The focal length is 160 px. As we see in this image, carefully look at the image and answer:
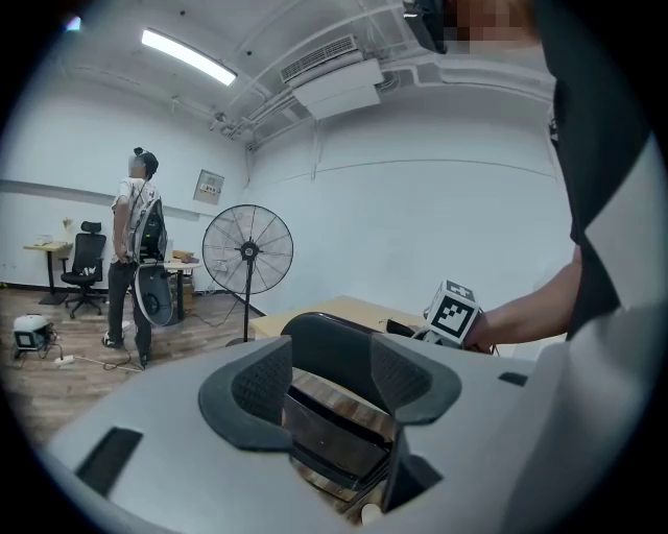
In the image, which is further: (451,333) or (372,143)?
(372,143)

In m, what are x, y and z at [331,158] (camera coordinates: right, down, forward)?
(-0.012, -1.391, 1.848)

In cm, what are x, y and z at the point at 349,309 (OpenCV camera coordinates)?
(13.0, 35.4, 119.7)

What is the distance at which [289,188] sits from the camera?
2200 millimetres

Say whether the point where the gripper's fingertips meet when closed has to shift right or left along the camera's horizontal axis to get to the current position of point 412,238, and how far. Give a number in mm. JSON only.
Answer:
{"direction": "right", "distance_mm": 719}

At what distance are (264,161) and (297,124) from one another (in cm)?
98.7

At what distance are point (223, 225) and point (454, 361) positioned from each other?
153.3 centimetres

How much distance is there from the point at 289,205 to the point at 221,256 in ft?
4.179

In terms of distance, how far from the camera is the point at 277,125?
231.5 centimetres

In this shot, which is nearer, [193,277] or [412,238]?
[412,238]

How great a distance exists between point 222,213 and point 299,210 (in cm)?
107.3

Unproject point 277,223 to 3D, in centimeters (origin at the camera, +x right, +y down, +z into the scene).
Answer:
(-50.3, -36.6, 137.4)

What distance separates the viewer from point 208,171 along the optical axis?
2.252 m

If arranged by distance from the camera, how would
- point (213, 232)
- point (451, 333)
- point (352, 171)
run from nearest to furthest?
point (451, 333), point (213, 232), point (352, 171)

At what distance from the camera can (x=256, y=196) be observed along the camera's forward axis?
8.756 feet

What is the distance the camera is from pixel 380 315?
1.144 metres

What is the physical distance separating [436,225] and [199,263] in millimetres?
2780

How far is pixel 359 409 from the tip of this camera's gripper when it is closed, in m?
1.449

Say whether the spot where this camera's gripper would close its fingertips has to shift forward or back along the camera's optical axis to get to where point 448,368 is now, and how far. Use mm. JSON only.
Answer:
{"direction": "back", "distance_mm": 59}

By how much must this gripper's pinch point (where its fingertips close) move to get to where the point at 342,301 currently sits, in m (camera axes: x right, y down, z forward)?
(0.085, 0.286, 1.268)

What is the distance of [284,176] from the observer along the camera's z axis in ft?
7.511

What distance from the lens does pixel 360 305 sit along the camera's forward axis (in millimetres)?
1353

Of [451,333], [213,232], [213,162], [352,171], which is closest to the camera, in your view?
[451,333]

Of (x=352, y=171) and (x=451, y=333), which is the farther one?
(x=352, y=171)

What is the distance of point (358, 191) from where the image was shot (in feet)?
5.343

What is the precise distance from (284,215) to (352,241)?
1.171 meters

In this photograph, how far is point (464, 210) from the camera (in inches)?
43.14
